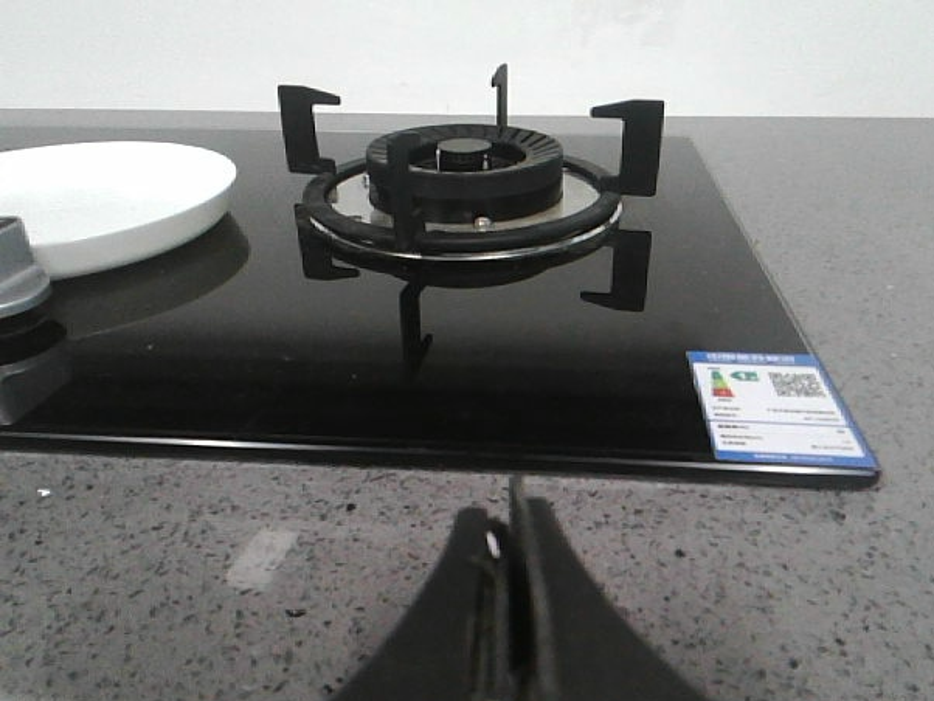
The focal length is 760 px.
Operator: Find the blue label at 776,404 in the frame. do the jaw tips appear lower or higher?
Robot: lower
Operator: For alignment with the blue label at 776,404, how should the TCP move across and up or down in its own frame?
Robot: 9.1 centimetres to the right and 3.4 centimetres down
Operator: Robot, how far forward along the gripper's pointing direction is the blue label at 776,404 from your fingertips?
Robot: approx. 13.6 centimetres
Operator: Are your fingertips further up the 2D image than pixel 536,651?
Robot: yes
